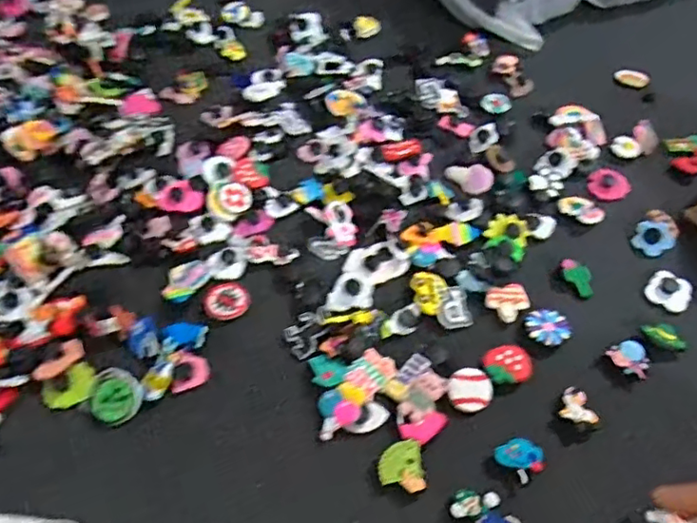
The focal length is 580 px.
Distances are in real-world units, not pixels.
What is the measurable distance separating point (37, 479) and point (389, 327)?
7.90 inches

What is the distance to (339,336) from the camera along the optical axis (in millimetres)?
343

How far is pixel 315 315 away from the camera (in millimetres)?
357

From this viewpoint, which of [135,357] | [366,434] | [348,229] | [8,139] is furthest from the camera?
[8,139]

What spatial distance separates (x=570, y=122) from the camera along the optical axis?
1.469ft

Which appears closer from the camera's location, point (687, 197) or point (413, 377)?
point (413, 377)

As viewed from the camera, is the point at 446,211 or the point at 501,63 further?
the point at 501,63

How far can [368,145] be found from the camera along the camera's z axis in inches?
17.72

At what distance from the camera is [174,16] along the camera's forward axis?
0.57 m

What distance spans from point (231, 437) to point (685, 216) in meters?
0.33

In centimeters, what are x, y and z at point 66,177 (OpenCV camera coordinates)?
(-20.5, -6.1, 43.9)

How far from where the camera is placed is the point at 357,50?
1.750ft

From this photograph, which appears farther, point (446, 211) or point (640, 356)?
point (446, 211)

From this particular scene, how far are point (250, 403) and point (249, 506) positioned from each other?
0.184 ft

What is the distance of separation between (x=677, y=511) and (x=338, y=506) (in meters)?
0.16

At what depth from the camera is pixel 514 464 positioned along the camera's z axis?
297mm

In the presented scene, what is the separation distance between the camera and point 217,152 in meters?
0.45

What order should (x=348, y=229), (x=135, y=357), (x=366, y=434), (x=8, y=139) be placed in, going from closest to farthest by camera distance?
(x=366, y=434), (x=135, y=357), (x=348, y=229), (x=8, y=139)

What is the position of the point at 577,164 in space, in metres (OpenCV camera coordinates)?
(0.167, -0.070, 0.417)

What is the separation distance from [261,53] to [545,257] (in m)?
0.32

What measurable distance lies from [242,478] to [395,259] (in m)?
0.16

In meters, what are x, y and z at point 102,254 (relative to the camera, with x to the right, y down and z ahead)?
(-0.162, -0.005, 0.396)

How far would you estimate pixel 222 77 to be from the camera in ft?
1.67
